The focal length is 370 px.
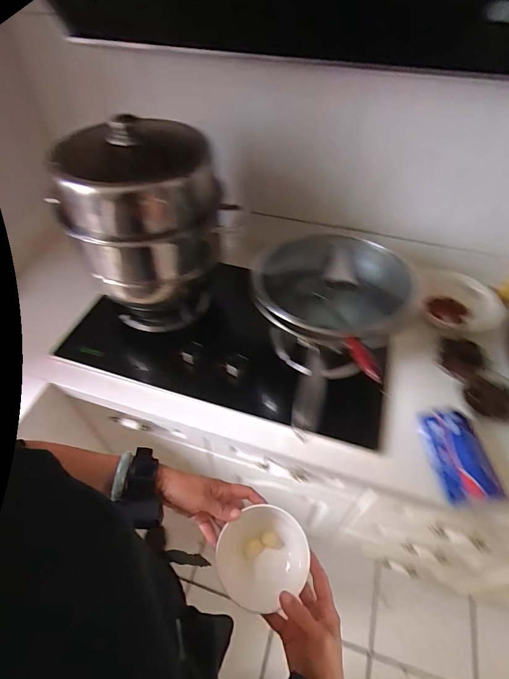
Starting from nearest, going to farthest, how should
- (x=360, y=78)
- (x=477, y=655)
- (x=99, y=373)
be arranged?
(x=360, y=78) → (x=99, y=373) → (x=477, y=655)

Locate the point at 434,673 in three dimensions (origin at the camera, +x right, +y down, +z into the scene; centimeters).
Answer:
(52.5, 97.4, 107.0)

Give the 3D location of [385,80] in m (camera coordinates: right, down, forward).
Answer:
(0.243, -0.481, 0.683)

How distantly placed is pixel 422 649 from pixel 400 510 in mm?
646

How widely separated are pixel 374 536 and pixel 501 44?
3.509ft

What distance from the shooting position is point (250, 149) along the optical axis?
0.93m

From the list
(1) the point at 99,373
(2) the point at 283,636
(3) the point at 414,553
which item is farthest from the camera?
(3) the point at 414,553

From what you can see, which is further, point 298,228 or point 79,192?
point 298,228

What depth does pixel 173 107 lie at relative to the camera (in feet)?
3.03

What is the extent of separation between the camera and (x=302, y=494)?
95.0 cm

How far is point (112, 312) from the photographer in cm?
91.5

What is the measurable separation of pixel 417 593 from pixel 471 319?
0.93 metres

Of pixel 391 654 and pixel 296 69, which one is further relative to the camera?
pixel 391 654

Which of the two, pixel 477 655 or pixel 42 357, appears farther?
pixel 477 655

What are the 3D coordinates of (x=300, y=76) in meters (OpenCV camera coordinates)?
(0.089, -0.505, 0.706)

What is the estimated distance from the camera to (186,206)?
0.79 meters

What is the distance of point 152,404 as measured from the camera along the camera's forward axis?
776mm

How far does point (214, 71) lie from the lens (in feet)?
2.55

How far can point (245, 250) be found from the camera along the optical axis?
3.601 ft

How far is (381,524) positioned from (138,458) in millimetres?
722

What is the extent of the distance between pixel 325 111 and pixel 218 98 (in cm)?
24.8

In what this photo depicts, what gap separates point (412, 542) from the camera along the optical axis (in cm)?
93.6

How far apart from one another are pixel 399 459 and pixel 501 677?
0.98m
